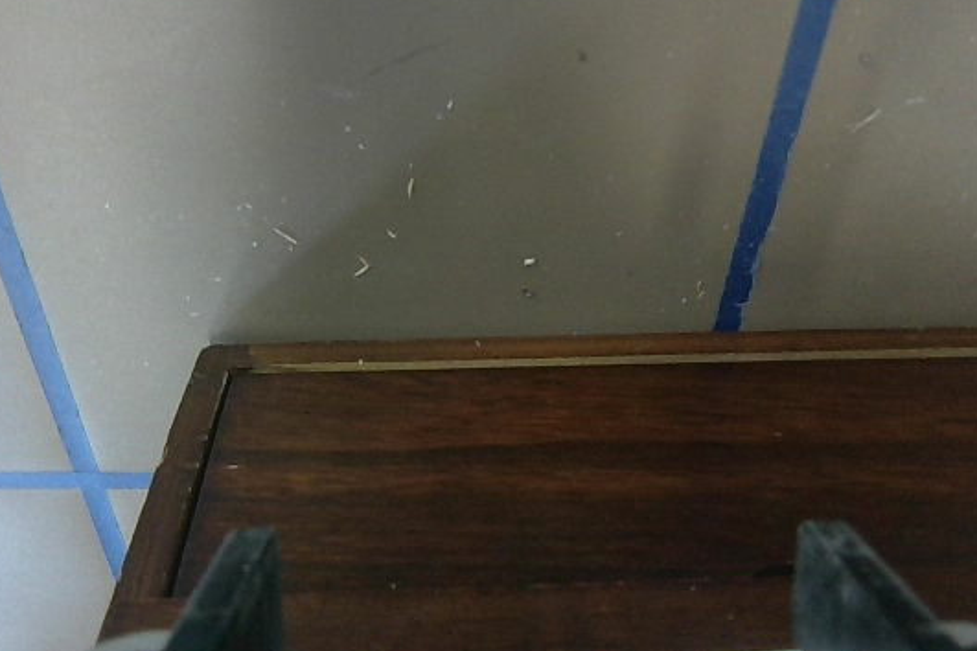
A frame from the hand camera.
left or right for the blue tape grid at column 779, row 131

Right, judging by the image.

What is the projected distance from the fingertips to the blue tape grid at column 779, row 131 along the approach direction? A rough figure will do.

I'd say 0.11 m.

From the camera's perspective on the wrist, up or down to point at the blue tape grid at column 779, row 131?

It has to go up to point at the blue tape grid at column 779, row 131.

